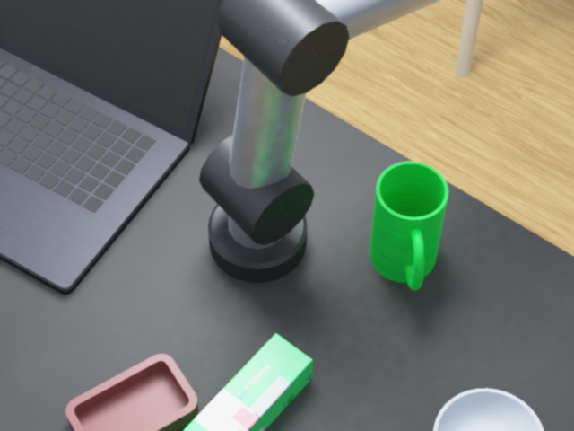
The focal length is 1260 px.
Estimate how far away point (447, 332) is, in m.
1.24
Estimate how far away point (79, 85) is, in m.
1.40
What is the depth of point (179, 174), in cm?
135.2
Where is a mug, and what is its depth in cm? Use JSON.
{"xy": [407, 233], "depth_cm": 120.3}
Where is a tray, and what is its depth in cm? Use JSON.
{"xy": [137, 400], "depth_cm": 119.8}
